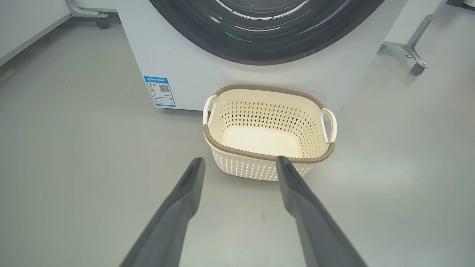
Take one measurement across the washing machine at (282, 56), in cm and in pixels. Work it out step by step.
Actual size ≈ 55.3 cm
Edge pixels: (134, 56), (373, 56)
Size in the image = 373 - 134 = 239 px
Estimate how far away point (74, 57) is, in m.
0.71
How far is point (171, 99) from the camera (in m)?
0.54
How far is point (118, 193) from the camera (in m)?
0.40
